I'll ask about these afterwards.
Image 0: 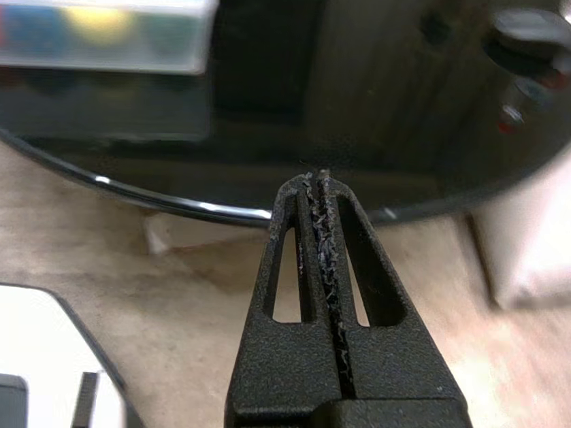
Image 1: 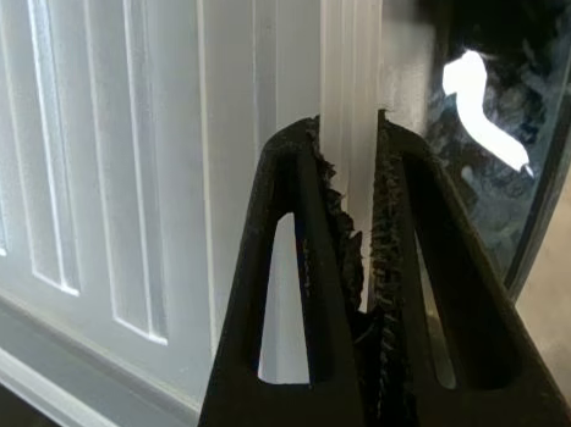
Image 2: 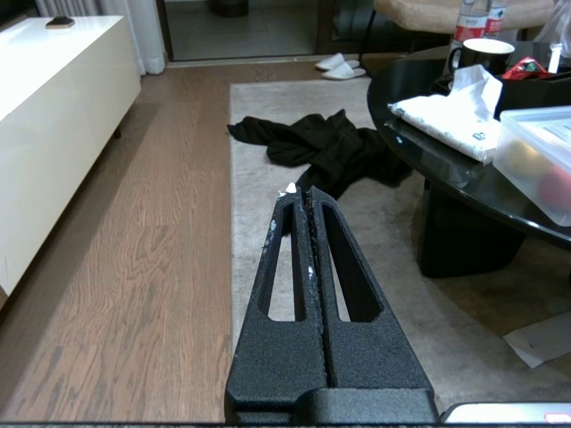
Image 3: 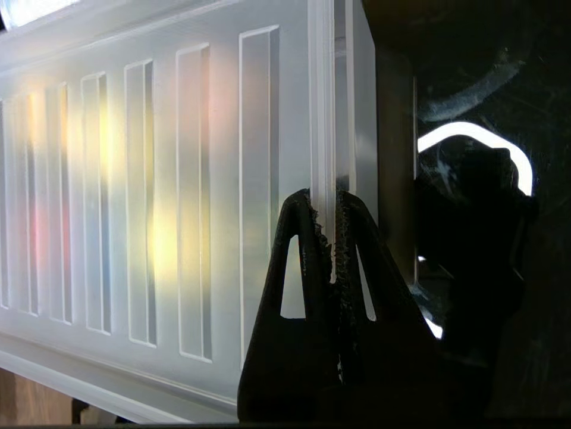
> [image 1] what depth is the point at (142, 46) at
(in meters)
0.181 m.
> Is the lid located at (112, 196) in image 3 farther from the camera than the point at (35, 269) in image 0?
No.
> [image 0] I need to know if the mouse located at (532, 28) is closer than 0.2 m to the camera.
No.
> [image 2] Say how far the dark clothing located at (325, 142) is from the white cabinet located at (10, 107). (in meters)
0.909 m.
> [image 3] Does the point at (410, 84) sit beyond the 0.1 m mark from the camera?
Yes.
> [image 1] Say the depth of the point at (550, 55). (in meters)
0.222 m.
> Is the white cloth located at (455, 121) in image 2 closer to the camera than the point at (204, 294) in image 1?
No.
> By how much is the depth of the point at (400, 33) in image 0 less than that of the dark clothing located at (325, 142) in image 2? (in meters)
0.835 m.
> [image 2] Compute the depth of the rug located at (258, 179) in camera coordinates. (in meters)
1.338 m.
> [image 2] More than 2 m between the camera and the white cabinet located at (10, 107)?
No.
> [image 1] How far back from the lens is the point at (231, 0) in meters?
0.165 m.
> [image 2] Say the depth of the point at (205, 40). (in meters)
2.702 m.
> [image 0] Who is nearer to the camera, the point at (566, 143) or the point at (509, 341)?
The point at (566, 143).
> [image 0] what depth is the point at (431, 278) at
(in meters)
0.829 m.
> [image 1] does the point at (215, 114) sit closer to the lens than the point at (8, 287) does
Yes.
